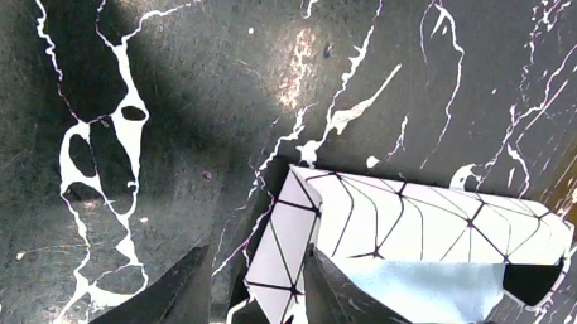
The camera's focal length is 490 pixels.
<question>teleop check: sideways distance from claw to the light blue cloth at x=428, y=291? No need to be exact.</question>
<answer>right: 0.08 metres</answer>
<question>How much approach distance remains between the fingertips and the light blue cloth at x=428, y=291? No need to be exact.</question>
<answer>approximately 0.04 metres</answer>
